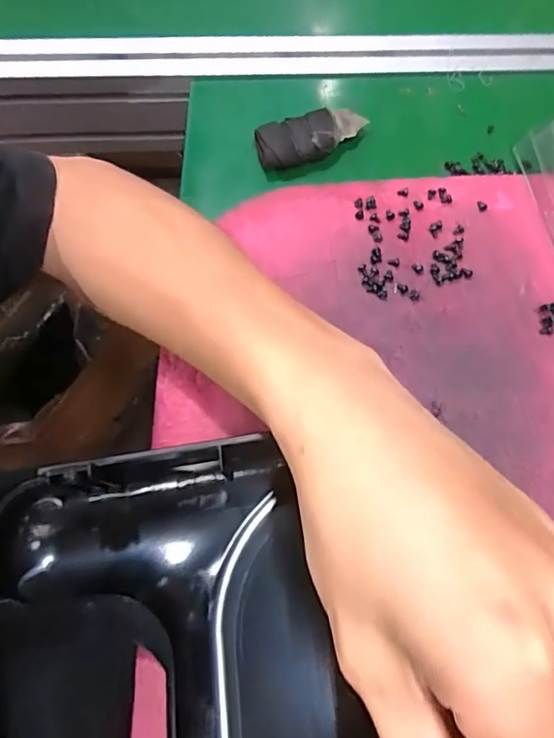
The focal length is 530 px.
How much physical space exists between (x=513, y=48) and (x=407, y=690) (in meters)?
0.39

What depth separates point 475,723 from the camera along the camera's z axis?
0.14 m

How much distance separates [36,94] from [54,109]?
16mm

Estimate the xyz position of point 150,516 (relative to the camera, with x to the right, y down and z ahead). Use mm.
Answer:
(-52, 56, 248)

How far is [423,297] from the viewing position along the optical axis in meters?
0.28

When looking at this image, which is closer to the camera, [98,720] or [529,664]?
[529,664]

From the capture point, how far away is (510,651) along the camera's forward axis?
13.1 cm

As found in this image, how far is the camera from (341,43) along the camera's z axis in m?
0.34

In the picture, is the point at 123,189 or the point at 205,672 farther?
the point at 123,189

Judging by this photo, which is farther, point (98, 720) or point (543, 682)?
point (98, 720)

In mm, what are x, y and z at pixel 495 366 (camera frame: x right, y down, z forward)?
(111, -4, 266)

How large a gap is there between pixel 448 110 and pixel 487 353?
0.585 feet

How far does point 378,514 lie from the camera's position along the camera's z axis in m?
0.16

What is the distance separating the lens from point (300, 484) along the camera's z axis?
17.8 centimetres

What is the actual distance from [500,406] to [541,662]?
0.488 ft

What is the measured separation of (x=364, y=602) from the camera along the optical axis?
0.16 m

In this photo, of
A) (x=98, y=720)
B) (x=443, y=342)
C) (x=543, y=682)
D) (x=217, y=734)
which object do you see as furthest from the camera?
(x=98, y=720)

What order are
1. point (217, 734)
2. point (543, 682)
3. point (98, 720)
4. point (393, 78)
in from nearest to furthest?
point (543, 682) < point (217, 734) < point (393, 78) < point (98, 720)

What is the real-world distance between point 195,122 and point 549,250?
0.24 m

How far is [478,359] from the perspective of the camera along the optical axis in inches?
10.50

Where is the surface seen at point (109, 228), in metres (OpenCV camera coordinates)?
(-0.082, -0.072, 0.256)

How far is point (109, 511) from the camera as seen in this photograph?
0.799ft
